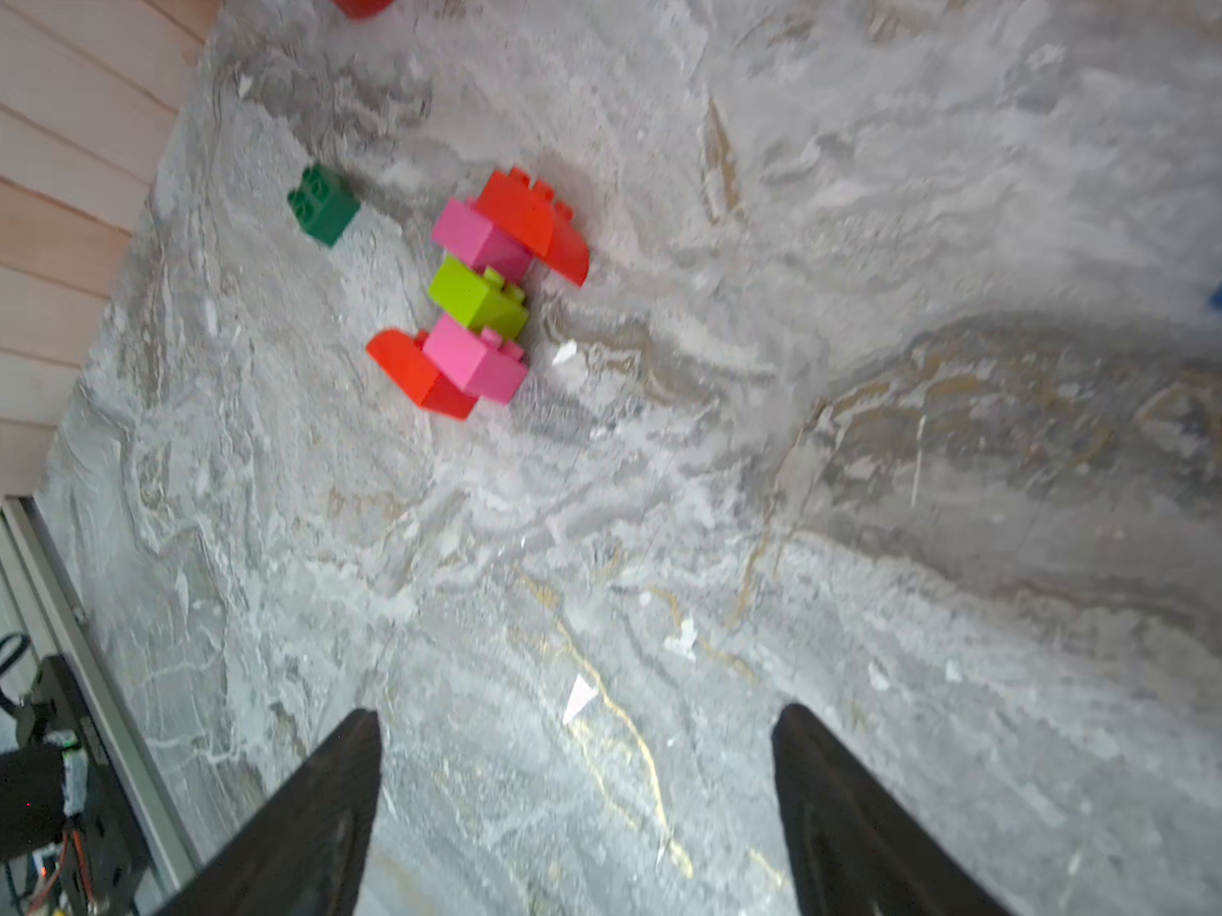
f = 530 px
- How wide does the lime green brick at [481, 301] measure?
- 26 mm
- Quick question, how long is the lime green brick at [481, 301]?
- 43 mm
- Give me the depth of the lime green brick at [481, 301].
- 225 mm
